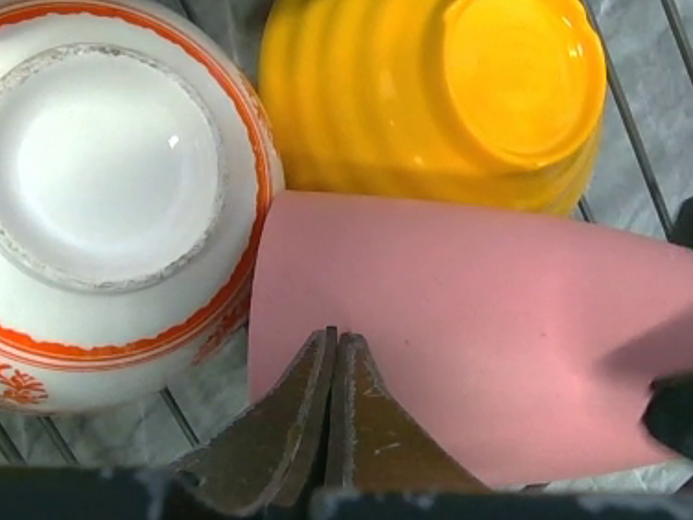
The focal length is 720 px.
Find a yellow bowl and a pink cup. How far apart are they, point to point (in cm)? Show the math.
Yellow bowl: pixel (434, 65), depth: about 19.4 cm
Pink cup: pixel (520, 330), depth: about 15.2 cm
Difference in the image plane: about 6.9 cm
Depth difference = 19.4 - 15.2 = 4.2 cm
Total distance = sqrt(difference in the image plane^2 + depth difference^2) = sqrt(6.9^2 + 4.2^2) = 8.1 cm
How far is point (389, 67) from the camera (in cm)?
19.7
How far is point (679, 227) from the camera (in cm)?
20.3
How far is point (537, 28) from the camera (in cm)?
20.3
